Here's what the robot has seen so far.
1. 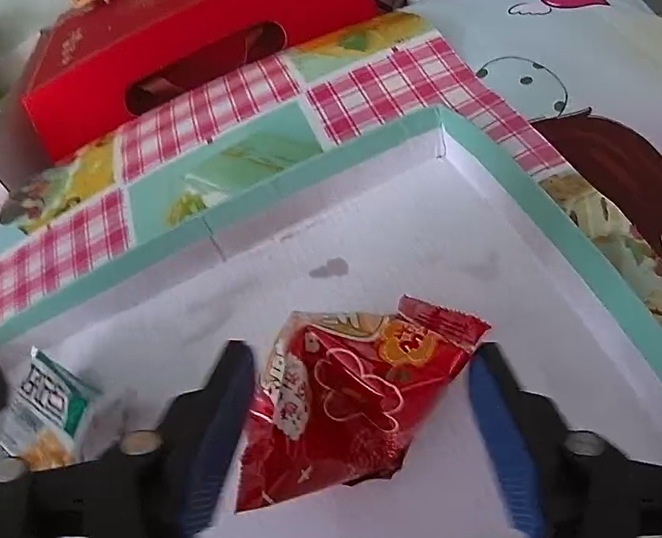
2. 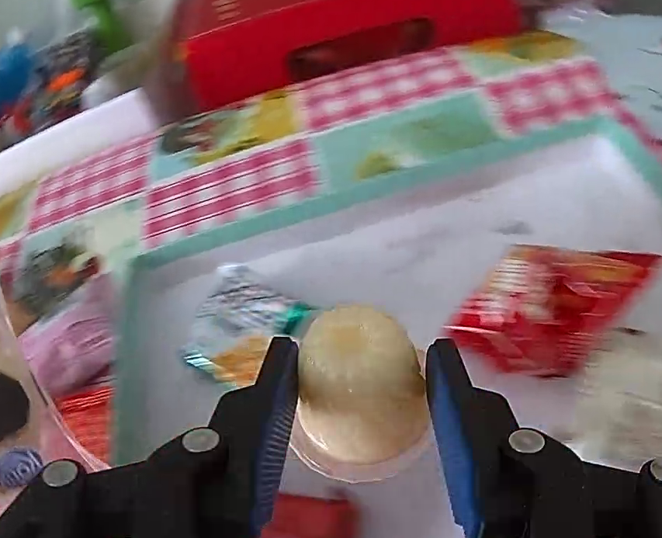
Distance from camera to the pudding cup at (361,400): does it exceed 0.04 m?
yes
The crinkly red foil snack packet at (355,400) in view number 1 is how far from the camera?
approx. 0.12 m
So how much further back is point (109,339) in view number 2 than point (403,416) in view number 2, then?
approx. 0.12 m
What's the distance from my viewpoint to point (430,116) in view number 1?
approx. 0.21 m
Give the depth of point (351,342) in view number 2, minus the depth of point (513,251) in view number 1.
-0.07 m
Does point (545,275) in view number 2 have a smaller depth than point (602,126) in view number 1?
yes
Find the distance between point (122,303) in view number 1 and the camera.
approx. 0.22 m
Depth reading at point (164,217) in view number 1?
approx. 0.25 m
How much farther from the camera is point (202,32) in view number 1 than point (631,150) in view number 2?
0.14 m
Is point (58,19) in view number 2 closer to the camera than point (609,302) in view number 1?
no
